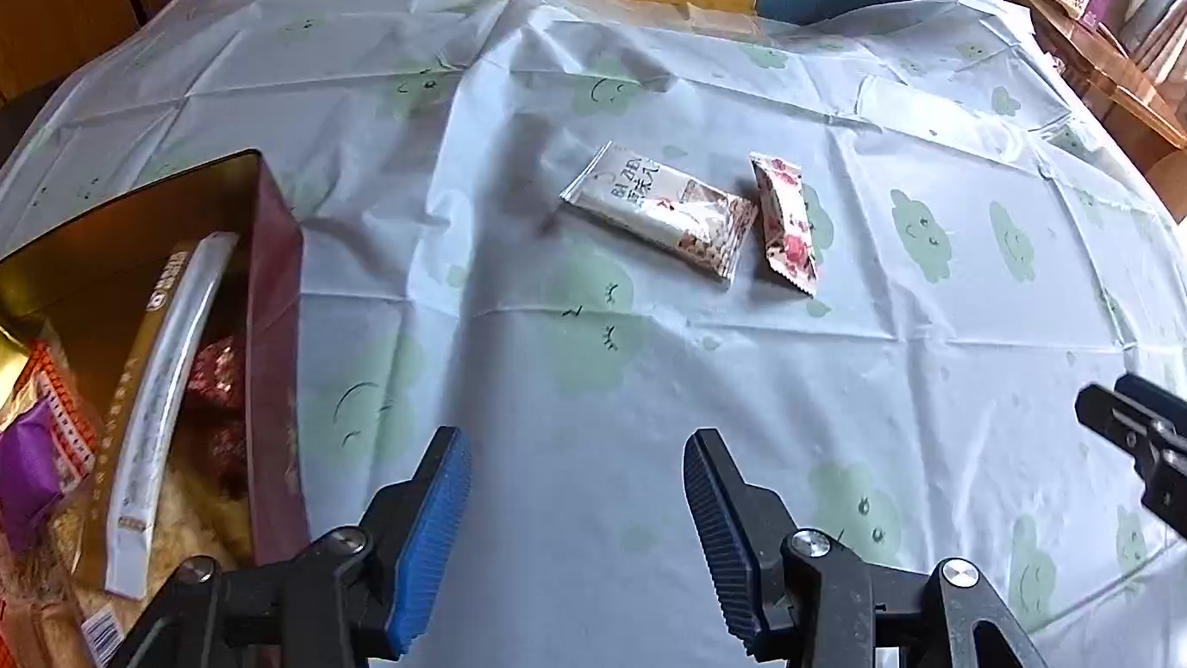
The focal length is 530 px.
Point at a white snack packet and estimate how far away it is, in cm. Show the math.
Position in the image: (659, 209)
Opposite edges: (579, 174), (742, 243)
Apparent span = sqrt((742 - 579)^2 + (243 - 174)^2) = 177 px
Real span: about 8.6 cm
Distance from the camera = focal length * real span / apparent span = 530 * 8.6 / 177 = 25.8 cm
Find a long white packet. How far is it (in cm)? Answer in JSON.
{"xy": [158, 414], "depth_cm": 15.3}
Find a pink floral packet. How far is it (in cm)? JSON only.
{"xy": [784, 224], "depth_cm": 24.6}
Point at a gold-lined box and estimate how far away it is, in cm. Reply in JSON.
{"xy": [280, 302], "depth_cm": 19.7}
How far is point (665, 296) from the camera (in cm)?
23.6
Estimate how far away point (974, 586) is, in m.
0.054
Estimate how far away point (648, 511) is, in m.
0.186
